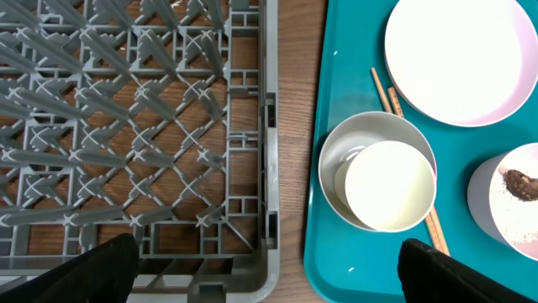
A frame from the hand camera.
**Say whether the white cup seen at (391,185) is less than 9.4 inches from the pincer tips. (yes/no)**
yes

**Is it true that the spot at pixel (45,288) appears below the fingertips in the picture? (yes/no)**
yes

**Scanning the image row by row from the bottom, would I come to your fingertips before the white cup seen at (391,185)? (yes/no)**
yes

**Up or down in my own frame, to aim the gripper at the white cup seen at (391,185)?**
down

